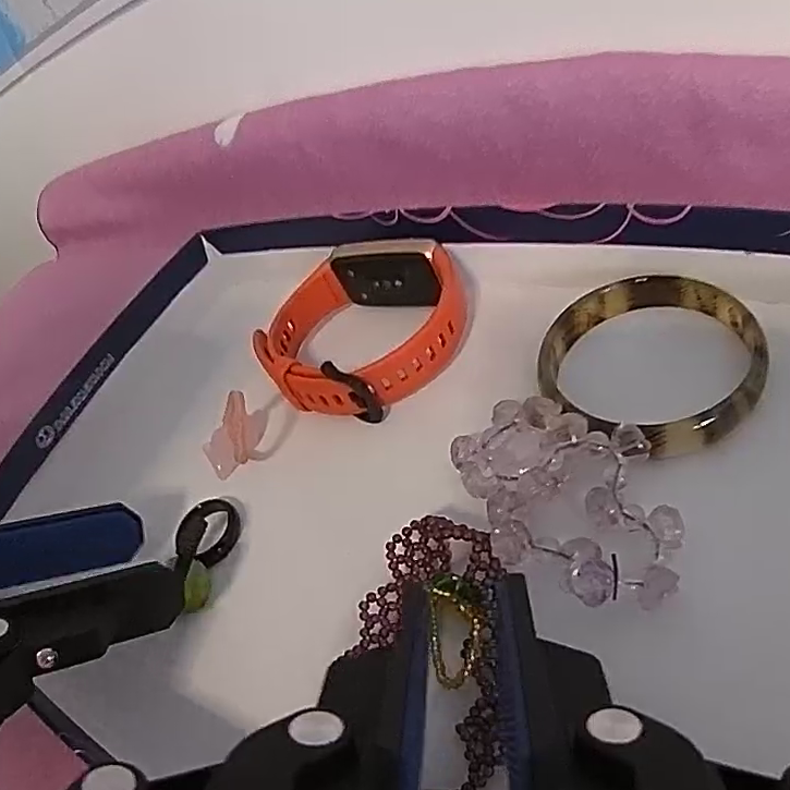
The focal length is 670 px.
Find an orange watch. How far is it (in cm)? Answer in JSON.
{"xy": [397, 270], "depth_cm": 21.2}
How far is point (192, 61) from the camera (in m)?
0.327
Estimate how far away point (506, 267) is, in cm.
20.9
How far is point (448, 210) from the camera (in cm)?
20.7
